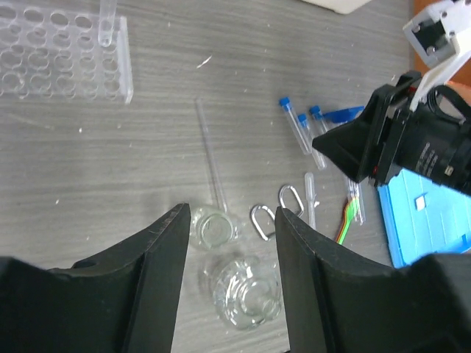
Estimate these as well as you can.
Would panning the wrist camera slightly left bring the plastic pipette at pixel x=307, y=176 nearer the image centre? no
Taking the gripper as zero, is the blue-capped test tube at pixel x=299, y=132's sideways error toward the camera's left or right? right
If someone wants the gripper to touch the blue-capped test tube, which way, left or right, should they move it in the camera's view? right
